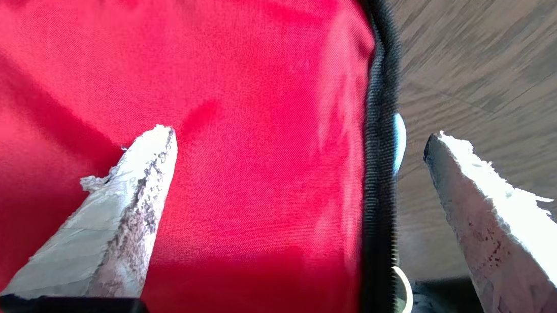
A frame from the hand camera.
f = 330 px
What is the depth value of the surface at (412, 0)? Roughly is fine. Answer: 16 centimetres.
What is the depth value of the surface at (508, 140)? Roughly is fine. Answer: 23 centimetres.
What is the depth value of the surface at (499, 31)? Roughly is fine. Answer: 16 centimetres.
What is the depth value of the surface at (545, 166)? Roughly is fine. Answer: 25 centimetres.
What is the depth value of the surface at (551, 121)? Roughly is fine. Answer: 21 centimetres.
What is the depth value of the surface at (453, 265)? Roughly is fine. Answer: 40 centimetres.
